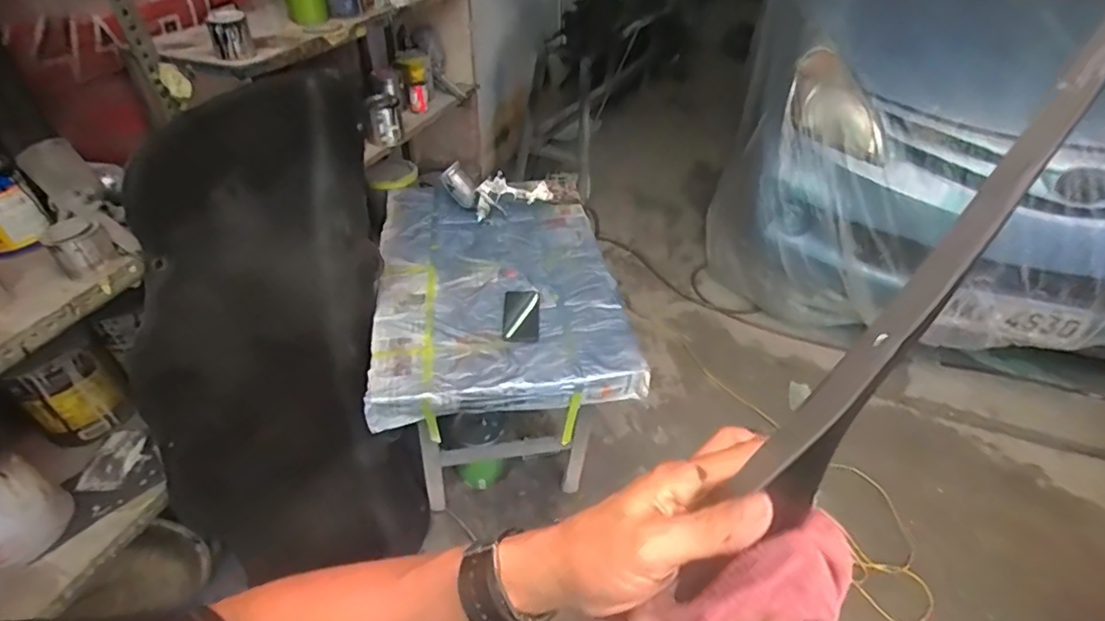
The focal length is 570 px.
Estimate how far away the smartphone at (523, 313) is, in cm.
135.2
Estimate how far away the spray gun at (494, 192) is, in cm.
162.1
